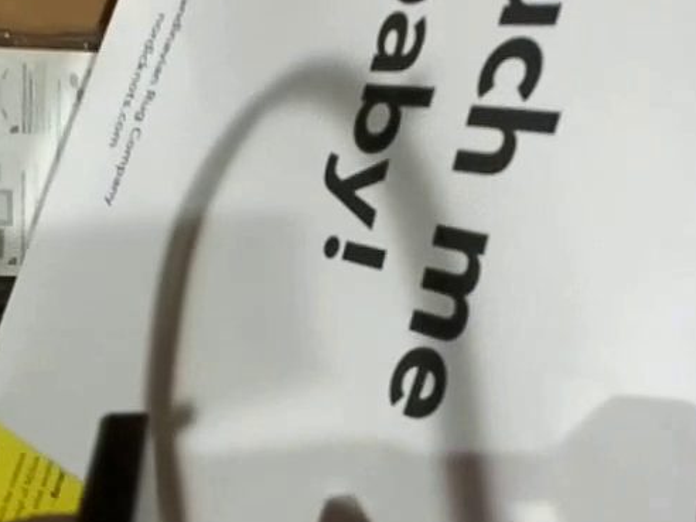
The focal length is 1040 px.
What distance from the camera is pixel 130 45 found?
1.126ft

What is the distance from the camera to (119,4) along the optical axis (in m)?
0.360

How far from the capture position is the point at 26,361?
335 mm

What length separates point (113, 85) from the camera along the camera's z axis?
34.4 cm

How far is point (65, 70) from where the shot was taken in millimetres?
370

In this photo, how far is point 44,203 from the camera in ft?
1.178

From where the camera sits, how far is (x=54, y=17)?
388mm

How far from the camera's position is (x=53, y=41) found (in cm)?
37.7
